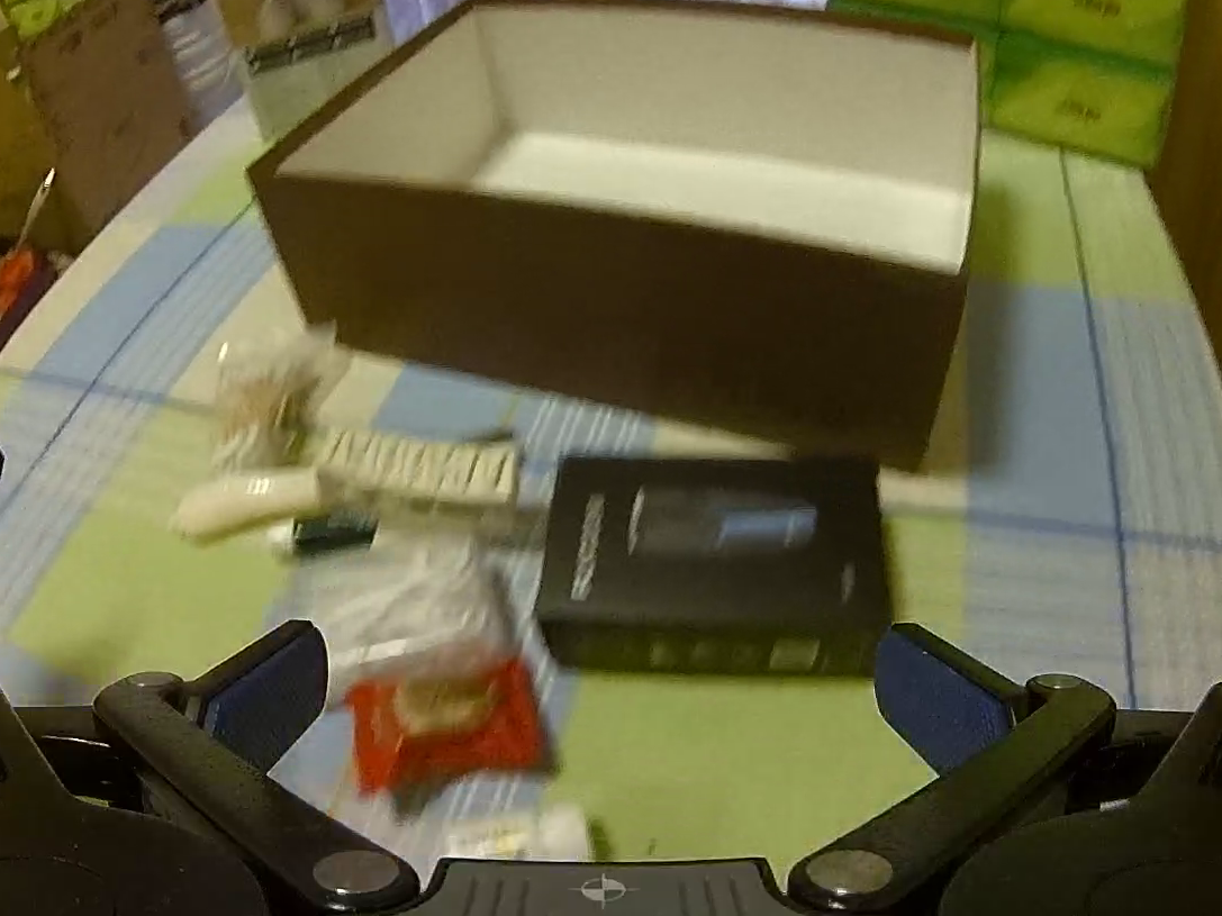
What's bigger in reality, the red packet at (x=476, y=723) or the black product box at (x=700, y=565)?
black product box
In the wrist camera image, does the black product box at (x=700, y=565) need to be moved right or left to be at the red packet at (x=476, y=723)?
left
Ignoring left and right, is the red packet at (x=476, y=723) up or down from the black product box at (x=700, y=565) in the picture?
down
